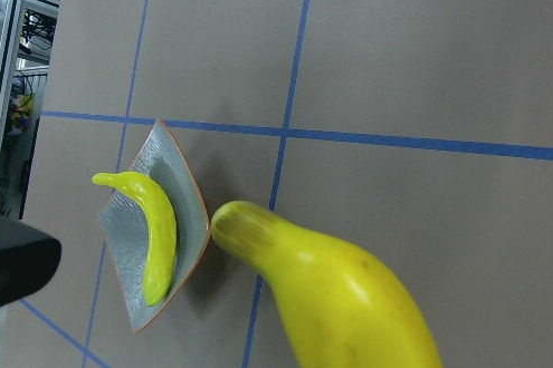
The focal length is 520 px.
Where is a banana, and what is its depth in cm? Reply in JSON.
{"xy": [358, 332], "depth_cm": 18.5}
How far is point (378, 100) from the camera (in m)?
0.53
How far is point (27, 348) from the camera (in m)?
1.03
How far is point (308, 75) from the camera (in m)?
0.60
